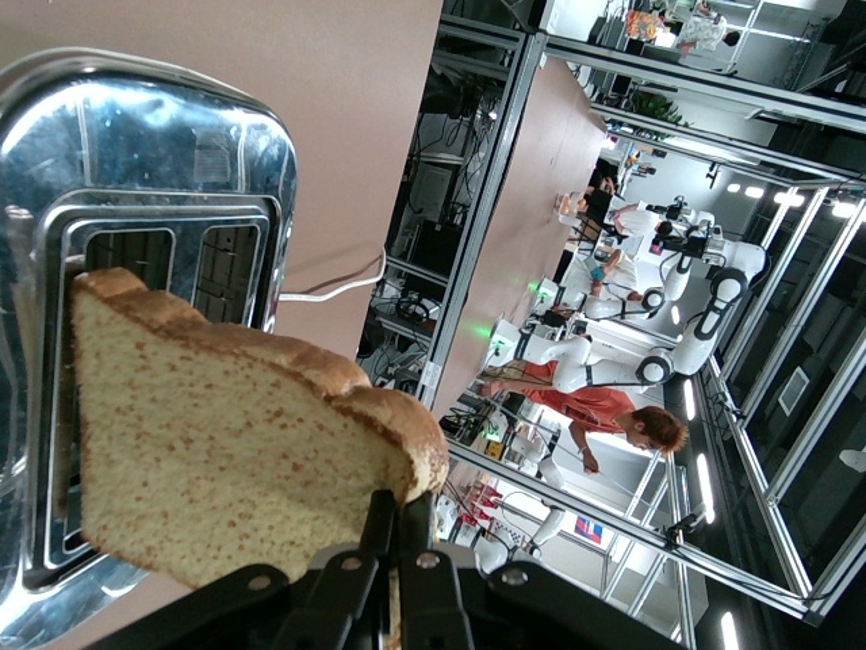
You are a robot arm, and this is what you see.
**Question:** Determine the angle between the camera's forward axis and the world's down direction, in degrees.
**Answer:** 74 degrees.

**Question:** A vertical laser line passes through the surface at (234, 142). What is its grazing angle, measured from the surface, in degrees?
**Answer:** 82 degrees.

